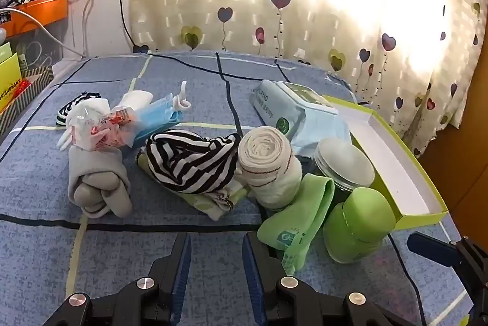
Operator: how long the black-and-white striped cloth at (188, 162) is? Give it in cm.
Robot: about 7.3 centimetres
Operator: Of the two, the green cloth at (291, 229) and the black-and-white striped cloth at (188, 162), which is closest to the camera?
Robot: the green cloth
